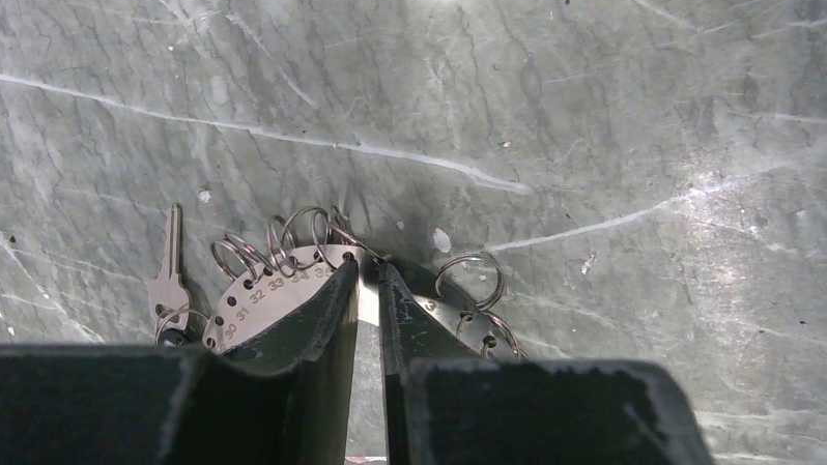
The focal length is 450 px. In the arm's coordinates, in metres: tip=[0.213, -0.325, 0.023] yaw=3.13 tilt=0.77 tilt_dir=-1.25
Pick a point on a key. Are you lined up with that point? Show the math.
Key: at (169, 294)
Going straight down, the gripper lands at: (379, 262)
Offset right in the image ≈ -0.094 m
Offset up in the image ≈ -0.022 m
Image right, in the arm's axes = (cos(yaw), sin(yaw)) = (cos(3.13), sin(3.13)) = (-1.000, 0.012)
Image up, in the arm's axes = (-sin(yaw), cos(yaw)) = (-0.012, -1.000)
Move = offset right × image right + offset up × image up = -0.094 × (-1.000, 0.012) + (-0.022) × (-0.012, -1.000) = (0.094, 0.021) m
Target = tip + move = (0.213, -0.325) + (0.094, 0.021) = (0.307, -0.304) m
Length of the move = √(0.094² + 0.021²) = 0.096 m
Lined up (within 0.02 m)? 0.096 ≥ 0.02, so no
